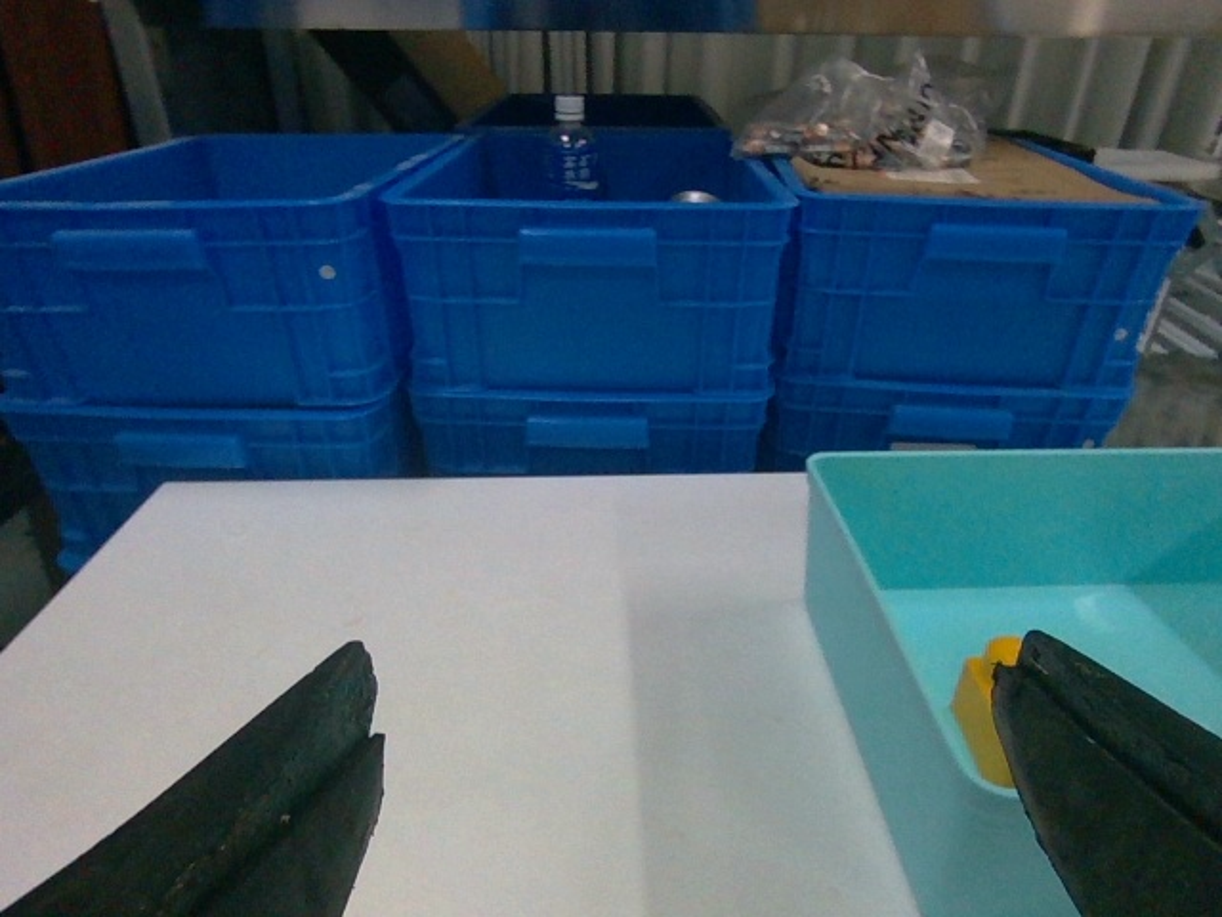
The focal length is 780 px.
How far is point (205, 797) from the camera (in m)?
0.073
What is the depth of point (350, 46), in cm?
126.5
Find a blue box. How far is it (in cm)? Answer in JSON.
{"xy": [957, 291], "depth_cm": 63.6}
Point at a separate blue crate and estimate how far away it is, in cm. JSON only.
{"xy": [634, 291], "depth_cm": 60.3}
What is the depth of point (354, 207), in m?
0.547
